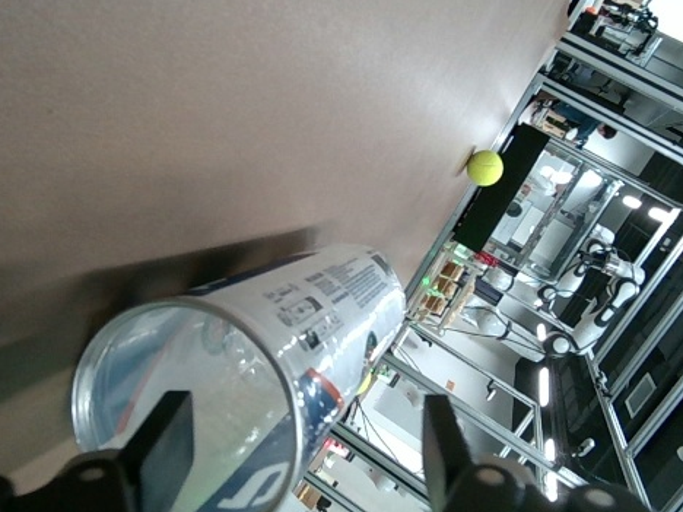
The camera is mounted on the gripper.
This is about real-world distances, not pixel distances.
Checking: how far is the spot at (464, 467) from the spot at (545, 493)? around 1.8 centimeters
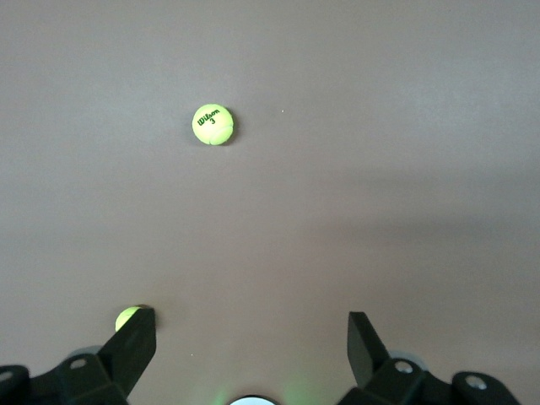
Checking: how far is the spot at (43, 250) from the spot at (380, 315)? around 68.4 centimeters
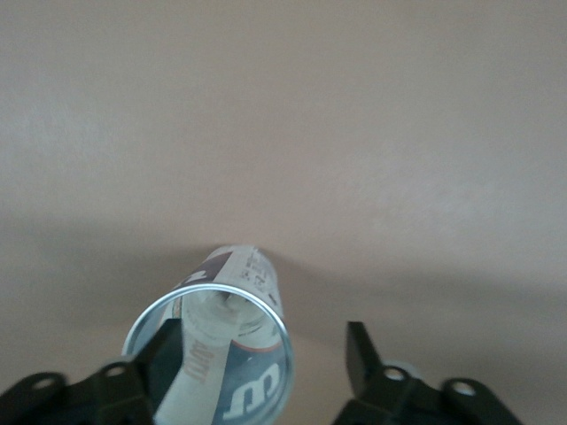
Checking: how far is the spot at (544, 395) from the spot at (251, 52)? around 49.7 centimeters
